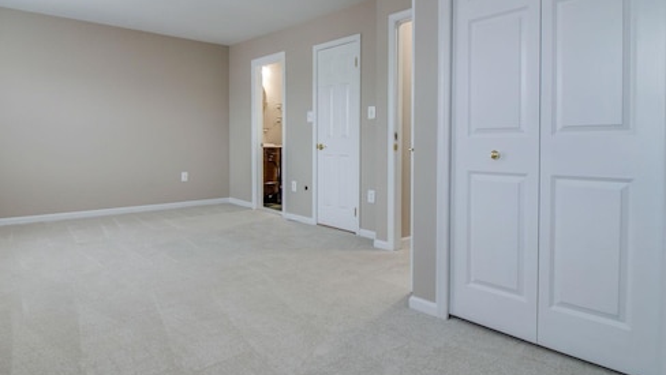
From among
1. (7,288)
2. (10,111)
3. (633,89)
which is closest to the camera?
(633,89)

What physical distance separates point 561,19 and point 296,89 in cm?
342

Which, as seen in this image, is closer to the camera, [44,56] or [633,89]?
[633,89]

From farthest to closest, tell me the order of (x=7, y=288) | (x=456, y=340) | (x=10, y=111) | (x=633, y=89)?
1. (x=10, y=111)
2. (x=7, y=288)
3. (x=456, y=340)
4. (x=633, y=89)

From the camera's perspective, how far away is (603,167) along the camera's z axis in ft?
5.98

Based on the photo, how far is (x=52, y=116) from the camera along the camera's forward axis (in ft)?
14.8

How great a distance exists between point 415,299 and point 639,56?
155 centimetres

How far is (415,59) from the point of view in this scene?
7.71 feet

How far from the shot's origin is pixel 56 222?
4.48 meters

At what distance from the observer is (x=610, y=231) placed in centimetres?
183

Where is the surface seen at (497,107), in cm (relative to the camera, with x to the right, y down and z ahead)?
(80, -40, 210)

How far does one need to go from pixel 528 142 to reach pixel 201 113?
486 centimetres

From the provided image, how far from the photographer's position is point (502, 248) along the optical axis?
2.14 metres

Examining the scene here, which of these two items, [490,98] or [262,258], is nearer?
[490,98]

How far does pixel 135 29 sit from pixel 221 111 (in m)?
1.62

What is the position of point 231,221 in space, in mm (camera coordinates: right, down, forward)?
(-1210, 398, 4817)

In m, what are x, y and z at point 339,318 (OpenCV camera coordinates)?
(0.02, 0.71, 2.29)

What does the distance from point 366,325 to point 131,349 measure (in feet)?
3.77

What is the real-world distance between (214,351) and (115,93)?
425 centimetres

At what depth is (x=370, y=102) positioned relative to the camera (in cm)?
415

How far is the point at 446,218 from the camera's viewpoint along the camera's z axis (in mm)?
2294

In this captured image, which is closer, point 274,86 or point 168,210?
point 168,210

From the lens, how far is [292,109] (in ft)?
16.5
